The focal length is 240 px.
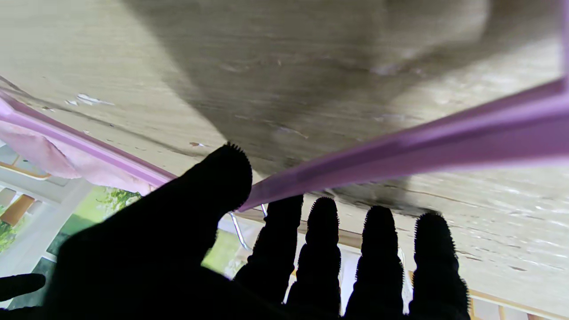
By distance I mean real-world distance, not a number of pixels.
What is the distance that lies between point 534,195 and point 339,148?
0.241 ft

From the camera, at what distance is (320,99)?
3.18 inches

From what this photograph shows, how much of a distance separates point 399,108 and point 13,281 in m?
0.334

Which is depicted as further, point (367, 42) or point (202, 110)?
point (202, 110)

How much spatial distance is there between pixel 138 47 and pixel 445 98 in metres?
0.103

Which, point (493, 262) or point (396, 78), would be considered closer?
point (396, 78)

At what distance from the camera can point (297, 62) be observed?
7.0 centimetres

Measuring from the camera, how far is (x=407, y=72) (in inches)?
2.40

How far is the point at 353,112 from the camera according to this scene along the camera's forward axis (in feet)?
0.265

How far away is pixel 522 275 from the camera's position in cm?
18.4

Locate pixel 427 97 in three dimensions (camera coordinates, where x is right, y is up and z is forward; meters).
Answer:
(0.037, 0.017, 0.066)

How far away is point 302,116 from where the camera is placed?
9.2 centimetres

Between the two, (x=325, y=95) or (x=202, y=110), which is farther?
(x=202, y=110)

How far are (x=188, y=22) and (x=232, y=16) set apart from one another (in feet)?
0.055

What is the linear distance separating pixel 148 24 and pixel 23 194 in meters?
0.797

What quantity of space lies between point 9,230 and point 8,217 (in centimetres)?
3.1

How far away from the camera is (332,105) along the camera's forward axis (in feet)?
0.266

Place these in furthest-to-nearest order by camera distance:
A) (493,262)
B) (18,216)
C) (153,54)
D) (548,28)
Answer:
(18,216)
(493,262)
(153,54)
(548,28)

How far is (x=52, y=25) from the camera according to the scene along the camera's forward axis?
0.309 feet

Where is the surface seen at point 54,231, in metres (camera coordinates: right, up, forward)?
(-0.586, -0.174, 0.592)

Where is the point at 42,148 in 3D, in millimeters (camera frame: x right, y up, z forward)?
(-274, 14, 264)

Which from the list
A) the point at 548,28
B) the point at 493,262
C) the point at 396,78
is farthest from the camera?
the point at 493,262

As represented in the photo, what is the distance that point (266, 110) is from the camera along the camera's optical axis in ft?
0.317
